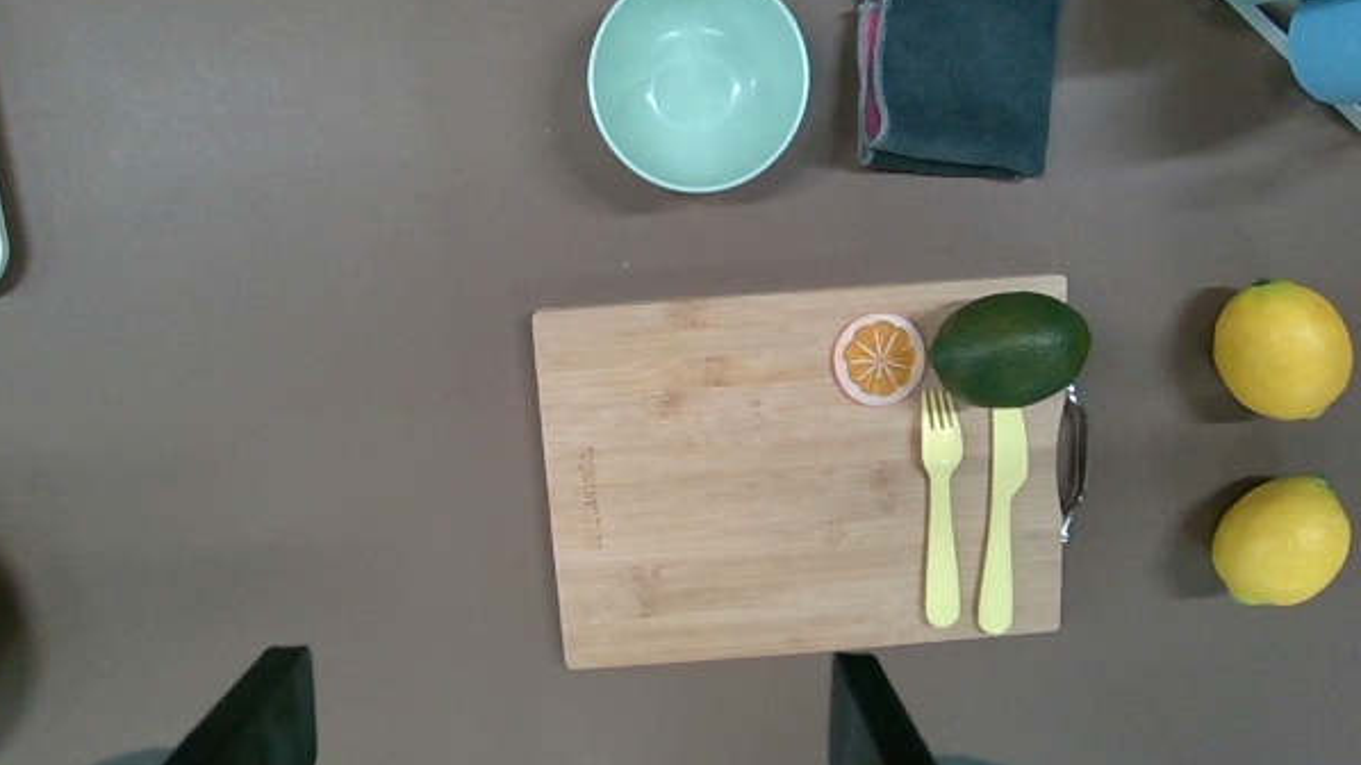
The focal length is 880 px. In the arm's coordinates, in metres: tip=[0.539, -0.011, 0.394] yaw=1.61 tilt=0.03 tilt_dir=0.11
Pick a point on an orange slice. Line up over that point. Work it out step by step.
Orange slice: at (877, 360)
Going straight down, the gripper lands at: (613, 359)
Error right in the picture ≈ 0.161 m
Error up in the picture ≈ -0.002 m
Picture right, in the arm's axes = (cos(yaw), sin(yaw)) = (cos(1.61), sin(1.61)) = (-0.039, 0.999)
Picture up, in the arm's axes = (-sin(yaw), cos(yaw)) = (-0.999, -0.039)
Move = error right · picture right + error up · picture up = 0.161 · (-0.039, 0.999) + (-0.002) · (-0.999, -0.039) = (-0.004, 0.161) m
Target = tip + move = (0.539, -0.011) + (-0.004, 0.161) = (0.535, 0.150) m
Distance to move = √((-0.004)² + 0.161²) = 0.161 m
Lined up already (within 0.02 m)? 0.161 ≥ 0.02, so no
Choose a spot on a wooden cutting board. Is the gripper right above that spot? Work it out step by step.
Wooden cutting board: at (740, 508)
Going straight down, the gripper lands at: (613, 359)
Error right in the picture ≈ 0.079 m
Error up in the picture ≈ -0.097 m
Picture right, in the arm's axes = (cos(yaw), sin(yaw)) = (cos(1.61), sin(1.61)) = (-0.039, 0.999)
Picture up, in the arm's axes = (-sin(yaw), cos(yaw)) = (-0.999, -0.039)
Move = error right · picture right + error up · picture up = 0.079 · (-0.039, 0.999) + (-0.097) · (-0.999, -0.039) = (0.094, 0.083) m
Target = tip + move = (0.539, -0.011) + (0.094, 0.083) = (0.633, 0.072) m
Distance to move = √(0.094² + 0.083²) = 0.125 m
Lined up (within 0.02 m)? 0.125 ≥ 0.02, so no
